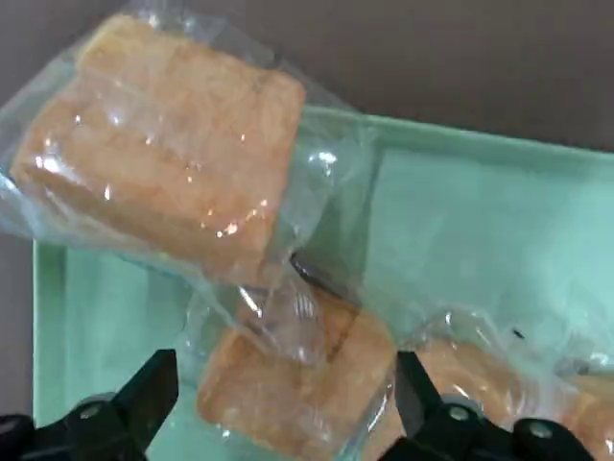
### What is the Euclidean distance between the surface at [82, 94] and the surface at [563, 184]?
221 mm

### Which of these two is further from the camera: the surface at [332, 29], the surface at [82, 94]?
The surface at [332, 29]

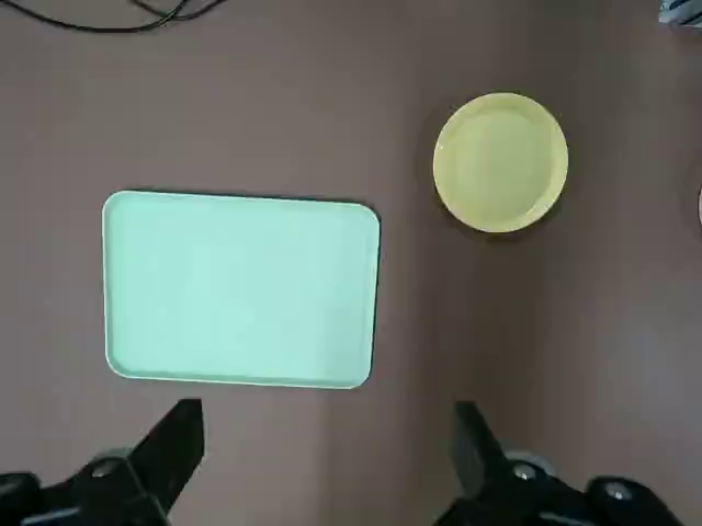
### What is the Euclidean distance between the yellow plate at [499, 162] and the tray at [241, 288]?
403 mm

